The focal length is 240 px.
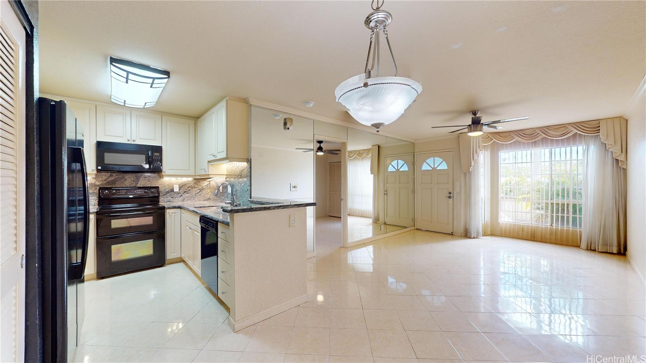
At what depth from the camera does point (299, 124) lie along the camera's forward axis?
380 centimetres

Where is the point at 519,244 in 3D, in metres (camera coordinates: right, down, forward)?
(3.99, 1.27, 4.86)

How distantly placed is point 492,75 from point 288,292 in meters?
3.06

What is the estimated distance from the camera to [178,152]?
3896 millimetres

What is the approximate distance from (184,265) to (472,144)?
19.9 ft

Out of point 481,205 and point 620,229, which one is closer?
point 620,229

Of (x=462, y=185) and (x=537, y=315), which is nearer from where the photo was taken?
(x=537, y=315)

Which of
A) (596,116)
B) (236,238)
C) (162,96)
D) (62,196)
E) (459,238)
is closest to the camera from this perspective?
(62,196)

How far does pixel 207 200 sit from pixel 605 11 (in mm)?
4955

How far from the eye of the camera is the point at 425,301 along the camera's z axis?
8.36ft

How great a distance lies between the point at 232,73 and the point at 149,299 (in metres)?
2.54

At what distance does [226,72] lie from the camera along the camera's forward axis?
2438mm

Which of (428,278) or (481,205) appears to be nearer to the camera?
(428,278)

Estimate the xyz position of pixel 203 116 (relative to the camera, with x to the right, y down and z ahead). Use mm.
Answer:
(-1905, -1041, 3812)

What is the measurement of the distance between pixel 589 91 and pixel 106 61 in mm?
5292

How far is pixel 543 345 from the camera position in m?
1.87

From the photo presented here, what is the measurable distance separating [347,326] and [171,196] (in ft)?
11.4

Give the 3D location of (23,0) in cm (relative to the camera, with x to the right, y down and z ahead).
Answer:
(-124, -75, 99)

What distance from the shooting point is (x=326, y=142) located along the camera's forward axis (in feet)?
15.6

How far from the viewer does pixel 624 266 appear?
356cm

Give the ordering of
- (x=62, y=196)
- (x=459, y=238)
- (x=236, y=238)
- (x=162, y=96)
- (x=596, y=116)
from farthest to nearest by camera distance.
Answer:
(x=459, y=238), (x=596, y=116), (x=162, y=96), (x=236, y=238), (x=62, y=196)

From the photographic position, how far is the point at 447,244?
4906 millimetres

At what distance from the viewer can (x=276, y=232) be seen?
2.31 m
